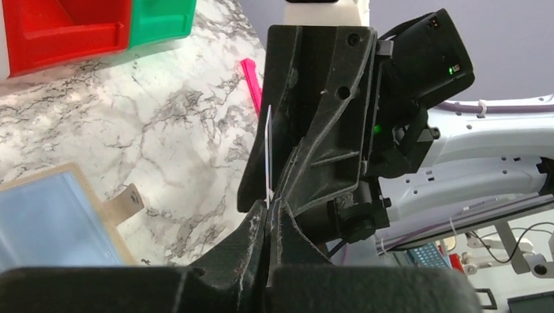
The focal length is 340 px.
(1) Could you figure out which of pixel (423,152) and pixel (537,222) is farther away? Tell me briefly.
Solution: pixel (537,222)
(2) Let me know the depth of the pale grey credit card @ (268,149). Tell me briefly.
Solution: 18.5 centimeters, roughly.
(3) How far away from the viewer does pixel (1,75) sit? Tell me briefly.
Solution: It's about 23.1 centimeters away.
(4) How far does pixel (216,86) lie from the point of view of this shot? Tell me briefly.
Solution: 51.0 centimeters, roughly.
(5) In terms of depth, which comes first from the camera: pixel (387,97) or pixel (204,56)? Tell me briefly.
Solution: Pixel (387,97) is nearer.
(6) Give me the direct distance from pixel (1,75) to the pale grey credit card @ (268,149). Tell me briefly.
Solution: Roughly 19.0 centimeters in a straight line.
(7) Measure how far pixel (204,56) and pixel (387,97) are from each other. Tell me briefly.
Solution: approx 31.4 centimeters
